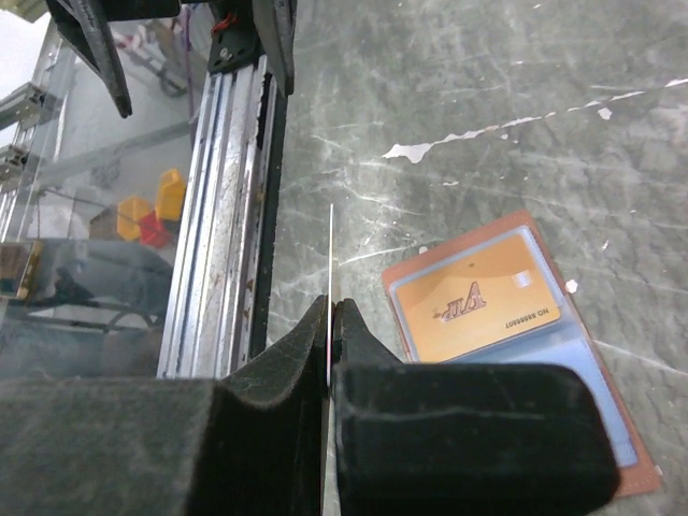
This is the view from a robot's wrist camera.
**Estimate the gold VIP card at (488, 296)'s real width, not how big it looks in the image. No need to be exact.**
5 centimeters.

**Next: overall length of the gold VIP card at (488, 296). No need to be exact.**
9 centimeters.

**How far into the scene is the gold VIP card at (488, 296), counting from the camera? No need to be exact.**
25 centimeters.

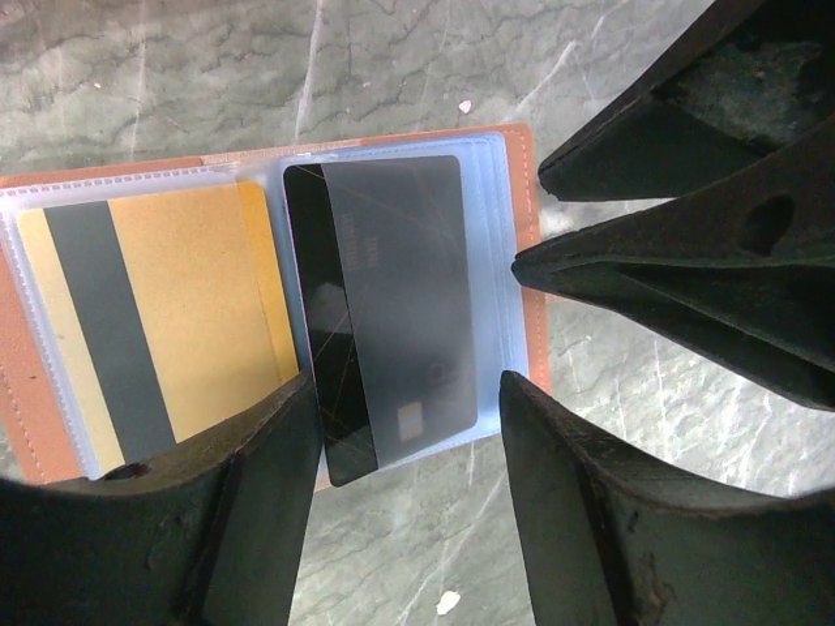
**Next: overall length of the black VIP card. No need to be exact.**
9 centimeters.

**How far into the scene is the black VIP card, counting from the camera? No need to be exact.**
14 centimeters.

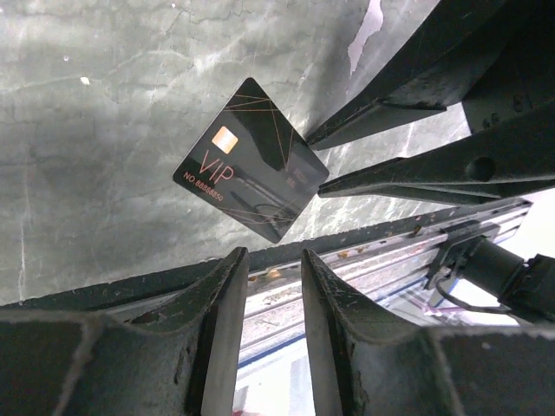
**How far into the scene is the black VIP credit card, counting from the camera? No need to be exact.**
16 centimeters.

